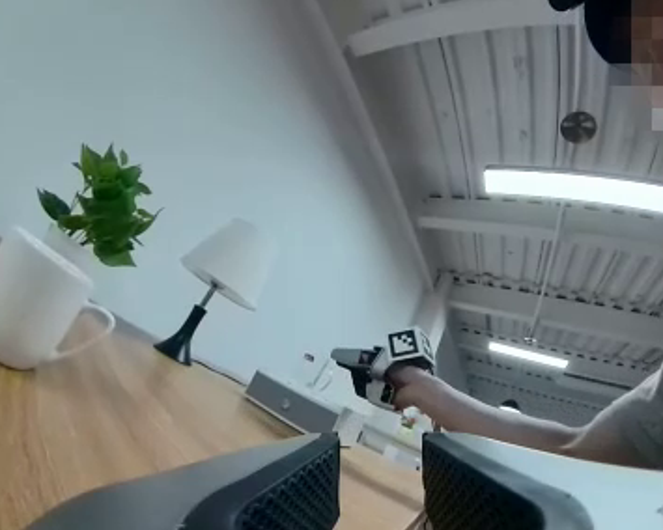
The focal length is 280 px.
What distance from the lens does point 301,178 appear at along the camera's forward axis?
67.27 inches

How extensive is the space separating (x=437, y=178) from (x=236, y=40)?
206.1 cm

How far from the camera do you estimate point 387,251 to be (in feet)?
8.633

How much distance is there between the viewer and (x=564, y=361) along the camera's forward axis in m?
3.105

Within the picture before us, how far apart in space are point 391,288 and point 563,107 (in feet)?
7.009

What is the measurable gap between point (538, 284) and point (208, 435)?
11.848ft

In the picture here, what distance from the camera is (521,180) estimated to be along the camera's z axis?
1.526m

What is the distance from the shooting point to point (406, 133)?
235.8 centimetres

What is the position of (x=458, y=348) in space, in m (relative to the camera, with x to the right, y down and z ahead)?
(2.044, 1.346, 4.147)

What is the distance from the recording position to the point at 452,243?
3040 millimetres

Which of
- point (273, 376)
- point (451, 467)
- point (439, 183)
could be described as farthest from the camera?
point (439, 183)

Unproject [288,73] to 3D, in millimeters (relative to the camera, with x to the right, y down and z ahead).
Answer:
(-271, -1119, 1498)

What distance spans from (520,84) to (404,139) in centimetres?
109.0

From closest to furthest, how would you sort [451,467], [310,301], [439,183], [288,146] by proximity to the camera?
[451,467], [288,146], [310,301], [439,183]

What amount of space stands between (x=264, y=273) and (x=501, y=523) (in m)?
0.685

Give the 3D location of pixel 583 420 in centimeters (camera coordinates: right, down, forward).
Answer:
(410.5, 255.8, 315.7)

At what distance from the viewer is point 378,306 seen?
102.45 inches

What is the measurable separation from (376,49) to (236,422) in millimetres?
2066

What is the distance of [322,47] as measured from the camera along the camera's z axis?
65.51 inches

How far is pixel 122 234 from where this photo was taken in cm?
47.0

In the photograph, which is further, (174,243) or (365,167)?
(365,167)

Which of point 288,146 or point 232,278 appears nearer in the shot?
point 232,278

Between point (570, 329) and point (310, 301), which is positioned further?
point (570, 329)
